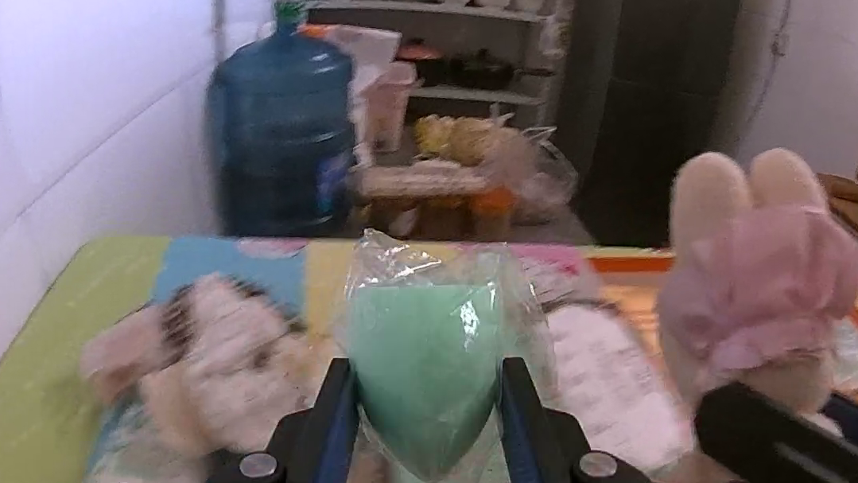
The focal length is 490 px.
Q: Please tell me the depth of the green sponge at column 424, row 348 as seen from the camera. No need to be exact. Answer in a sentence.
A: The green sponge at column 424, row 348 is at a depth of 11cm.
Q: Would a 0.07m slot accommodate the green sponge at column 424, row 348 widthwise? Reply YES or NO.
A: YES
